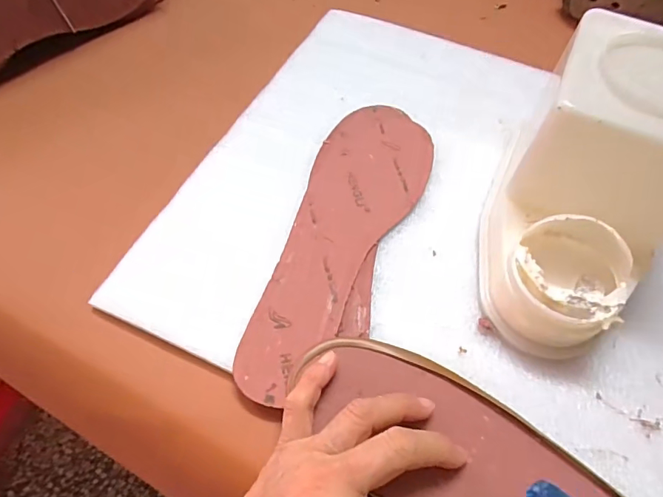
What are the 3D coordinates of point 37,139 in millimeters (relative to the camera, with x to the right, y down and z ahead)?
(-269, -100, 437)

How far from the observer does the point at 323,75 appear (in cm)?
42.5

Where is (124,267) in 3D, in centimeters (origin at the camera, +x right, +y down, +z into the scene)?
(-13.7, 1.3, 31.7)

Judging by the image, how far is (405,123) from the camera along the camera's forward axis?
40.0cm

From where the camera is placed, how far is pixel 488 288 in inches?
12.24

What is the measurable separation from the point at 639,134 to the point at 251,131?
265 mm

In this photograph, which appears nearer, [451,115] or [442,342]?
[442,342]

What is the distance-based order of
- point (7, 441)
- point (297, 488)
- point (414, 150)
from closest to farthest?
point (297, 488)
point (414, 150)
point (7, 441)

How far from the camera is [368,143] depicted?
383 mm

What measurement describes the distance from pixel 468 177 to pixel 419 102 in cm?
8.9

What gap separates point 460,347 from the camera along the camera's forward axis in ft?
0.971

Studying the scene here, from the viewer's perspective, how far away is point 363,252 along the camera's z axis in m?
0.328

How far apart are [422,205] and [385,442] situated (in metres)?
0.183

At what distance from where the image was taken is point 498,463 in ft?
0.859

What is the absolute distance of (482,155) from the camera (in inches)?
15.27

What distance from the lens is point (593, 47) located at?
285mm

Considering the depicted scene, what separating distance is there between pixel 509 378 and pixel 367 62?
0.982 feet

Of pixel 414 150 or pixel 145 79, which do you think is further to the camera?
pixel 145 79

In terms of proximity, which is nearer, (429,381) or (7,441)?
(429,381)

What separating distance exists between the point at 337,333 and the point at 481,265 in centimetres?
11.0

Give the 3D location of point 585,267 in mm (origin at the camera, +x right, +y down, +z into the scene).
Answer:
(161, 12, 302)

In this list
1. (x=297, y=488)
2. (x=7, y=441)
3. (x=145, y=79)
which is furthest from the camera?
(x=7, y=441)

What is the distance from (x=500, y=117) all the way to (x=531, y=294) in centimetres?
19.1
